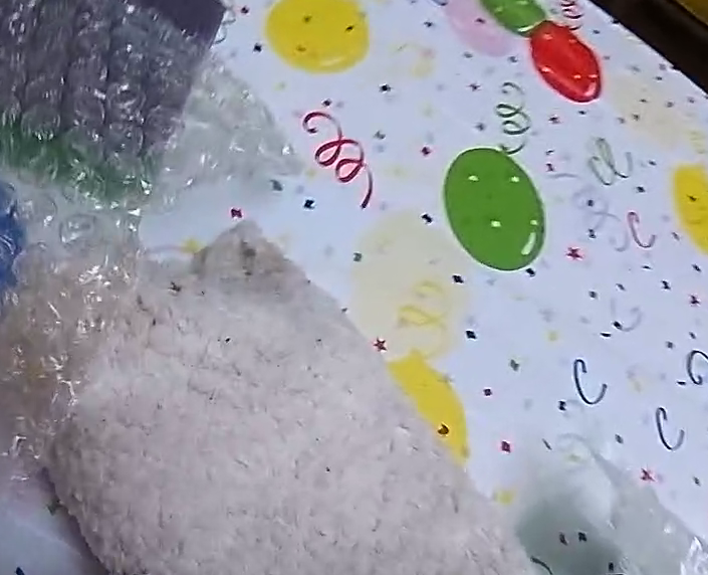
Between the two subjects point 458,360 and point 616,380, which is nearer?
point 458,360

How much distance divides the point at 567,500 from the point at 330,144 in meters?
0.141

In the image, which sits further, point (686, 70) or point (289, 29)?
point (686, 70)

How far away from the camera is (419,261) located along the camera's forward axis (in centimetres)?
24.4

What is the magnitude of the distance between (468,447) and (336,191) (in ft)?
0.299

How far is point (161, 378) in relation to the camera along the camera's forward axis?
169 millimetres

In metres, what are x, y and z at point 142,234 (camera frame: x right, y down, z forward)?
(-0.060, -0.016, 0.210)

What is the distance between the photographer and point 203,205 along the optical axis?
22.1 centimetres

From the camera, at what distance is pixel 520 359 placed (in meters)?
0.245

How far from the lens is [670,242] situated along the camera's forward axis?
0.305 meters

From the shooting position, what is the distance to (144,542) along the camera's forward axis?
6.09 inches

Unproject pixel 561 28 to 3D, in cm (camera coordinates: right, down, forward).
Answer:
(9.6, -12.5, 33.5)

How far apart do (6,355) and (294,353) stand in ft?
0.245

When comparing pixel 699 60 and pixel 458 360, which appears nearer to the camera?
pixel 458 360

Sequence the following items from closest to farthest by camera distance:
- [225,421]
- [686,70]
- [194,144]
1. [225,421]
2. [194,144]
3. [686,70]

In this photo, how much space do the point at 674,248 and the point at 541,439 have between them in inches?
4.83

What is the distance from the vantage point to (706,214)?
0.325 m

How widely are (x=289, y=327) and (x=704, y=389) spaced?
0.601 feet

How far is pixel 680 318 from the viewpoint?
0.288 metres

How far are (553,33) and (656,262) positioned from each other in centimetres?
11.8

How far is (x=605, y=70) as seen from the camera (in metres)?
0.336

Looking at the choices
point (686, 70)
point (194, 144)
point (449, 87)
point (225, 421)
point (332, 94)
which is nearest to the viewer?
point (225, 421)

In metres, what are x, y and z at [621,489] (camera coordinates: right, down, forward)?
(0.092, 0.067, 0.241)
